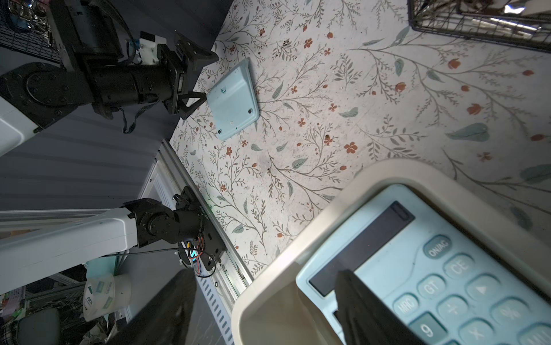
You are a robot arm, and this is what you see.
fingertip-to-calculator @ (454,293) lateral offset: 4.7 inches right
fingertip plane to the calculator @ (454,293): 0.6 inches
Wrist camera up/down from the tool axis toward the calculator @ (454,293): Down
